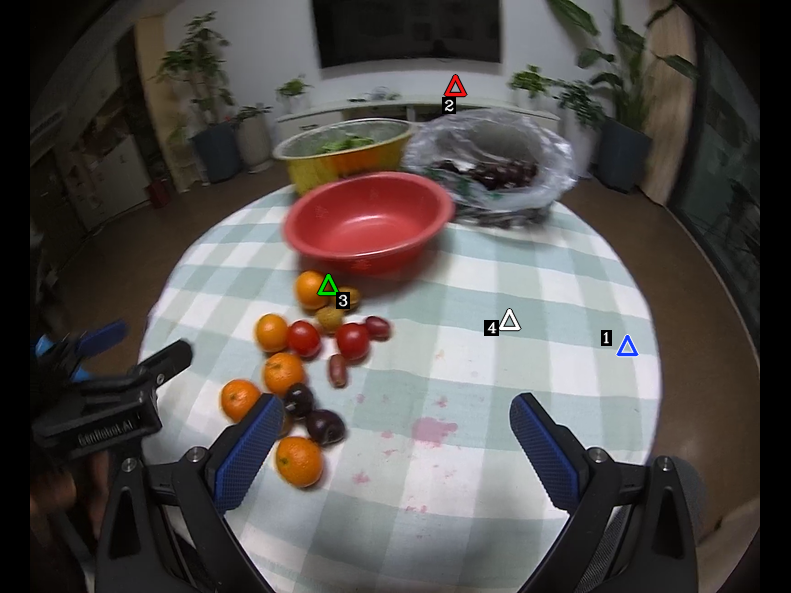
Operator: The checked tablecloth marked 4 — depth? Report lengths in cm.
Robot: 25.8 centimetres
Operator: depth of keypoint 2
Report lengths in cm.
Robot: 152.4 centimetres
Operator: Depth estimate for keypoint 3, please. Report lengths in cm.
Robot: 27.0 centimetres
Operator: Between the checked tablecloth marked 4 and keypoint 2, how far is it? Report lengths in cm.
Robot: 216.5 centimetres
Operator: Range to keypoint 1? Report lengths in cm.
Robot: 22.3 centimetres
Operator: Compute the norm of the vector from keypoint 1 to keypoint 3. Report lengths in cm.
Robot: 32.6 centimetres
